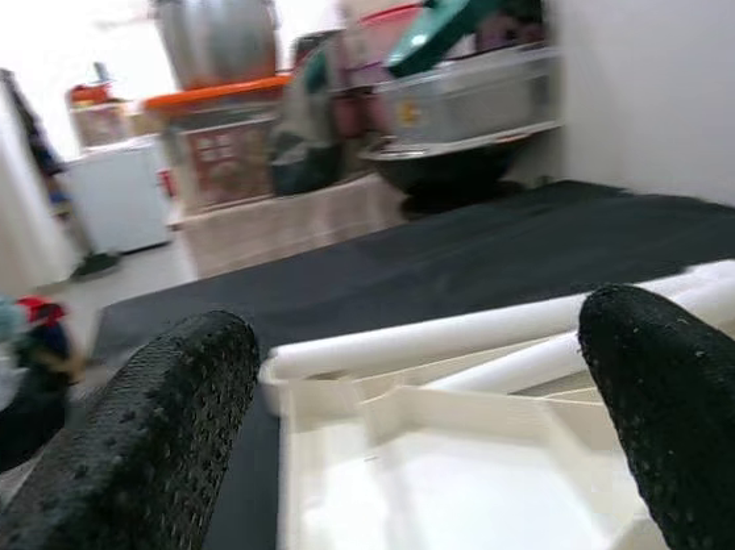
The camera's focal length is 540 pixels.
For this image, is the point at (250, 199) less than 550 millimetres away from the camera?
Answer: nope
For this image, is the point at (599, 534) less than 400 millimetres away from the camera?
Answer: yep
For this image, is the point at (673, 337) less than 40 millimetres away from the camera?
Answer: nope
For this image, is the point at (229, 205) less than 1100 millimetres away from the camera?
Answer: nope
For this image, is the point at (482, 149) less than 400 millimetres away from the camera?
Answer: nope
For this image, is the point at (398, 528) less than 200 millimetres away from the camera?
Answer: nope
